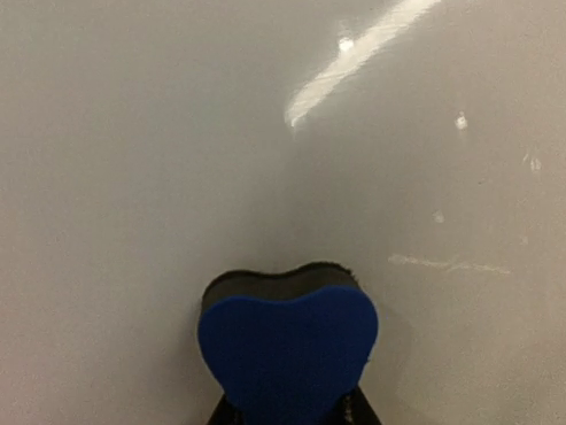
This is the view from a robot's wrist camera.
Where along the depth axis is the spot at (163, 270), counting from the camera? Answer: About 9.7 centimetres.
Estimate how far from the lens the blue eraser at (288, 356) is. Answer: About 7.7 centimetres.
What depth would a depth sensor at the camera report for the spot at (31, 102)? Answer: About 9.6 centimetres.
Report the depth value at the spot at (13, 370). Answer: About 10.5 centimetres.
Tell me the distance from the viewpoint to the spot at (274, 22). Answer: About 9.0 centimetres.
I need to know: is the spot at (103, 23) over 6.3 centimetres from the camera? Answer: Yes.
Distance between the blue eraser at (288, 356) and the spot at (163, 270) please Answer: About 4.0 centimetres.
